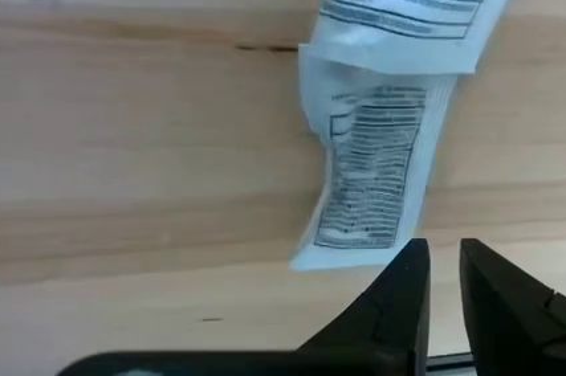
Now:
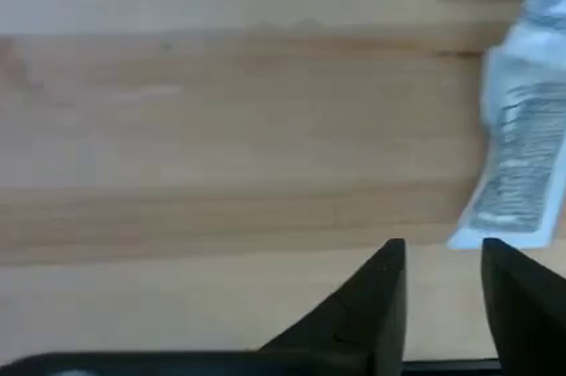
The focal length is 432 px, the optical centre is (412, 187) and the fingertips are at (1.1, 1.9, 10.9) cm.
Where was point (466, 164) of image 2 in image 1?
[299, 178]
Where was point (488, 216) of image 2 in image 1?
[335, 233]
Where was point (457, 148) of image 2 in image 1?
[285, 160]
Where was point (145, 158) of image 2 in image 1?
out of view
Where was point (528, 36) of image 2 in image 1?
[343, 33]
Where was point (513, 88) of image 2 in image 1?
[339, 93]
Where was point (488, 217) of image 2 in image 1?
[335, 234]
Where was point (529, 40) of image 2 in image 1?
[345, 38]
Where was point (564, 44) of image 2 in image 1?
[391, 44]
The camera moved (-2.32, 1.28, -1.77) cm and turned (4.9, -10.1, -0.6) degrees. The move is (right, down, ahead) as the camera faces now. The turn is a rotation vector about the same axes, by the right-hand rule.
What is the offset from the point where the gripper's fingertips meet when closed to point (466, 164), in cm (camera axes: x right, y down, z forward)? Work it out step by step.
Same point in image 1: (299, 178)
Lens distortion: small
Without the rotation = (299, 178) rotated by (-4.9, 10.1, 0.6) degrees = (377, 214)
Parallax in x = 377 - 466 = -89 px
Pixels from centre = 377 - 412 = -35 px
Depth = (focal length * move right - pixels from centre * move ahead) / parallax = (432 * (-2.32) - (-35) * (-1.77)) / (-89) = (-1002.24 - 61.95) / (-89) = -1064.19 / (-89) = 12.0 cm
Right of the camera = (x - centre x) * depth / focal length = (466 - 412) * 12.0 / 432 = 1.5 cm
Down from the camera = (y - centre y) * depth / focal length = (164 - 187) * 12.0 / 432 = -0.6 cm
From the fingertips = (right, down, depth) - fingertips = (1.5, -0.6, 12.0) - (1.1, 1.9, 10.9) = (0.4, -2.5, 1.1) cm
Would the fingertips close on that exact spot? no
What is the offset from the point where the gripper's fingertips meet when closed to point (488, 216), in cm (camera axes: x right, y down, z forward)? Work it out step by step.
Same point in image 1: (335, 233)
Lens distortion: small
Without the rotation = (335, 233) rotated by (-4.9, 10.1, 0.6) degrees = (411, 269)
Parallax in x = 411 - 488 = -77 px
Pixels from centre = 411 - 412 = -1 px
Depth = (focal length * move right - pixels from centre * move ahead) / parallax = (432 * (-2.32) - (-1) * (-1.77)) / (-77) = (-1002.24 - 1.77) / (-77) = -1004.01 / (-77) = 13.0 cm
Right of the camera = (x - centre x) * depth / focal length = (488 - 412) * 13.0 / 432 = 2.3 cm
Down from the camera = (y - centre y) * depth / focal length = (216 - 187) * 13.0 / 432 = 0.9 cm
From the fingertips = (right, down, depth) - fingertips = (2.3, 0.9, 13.0) - (1.1, 1.9, 10.9) = (1.2, -1.0, 2.1) cm
Would the fingertips close on that exact spot? no
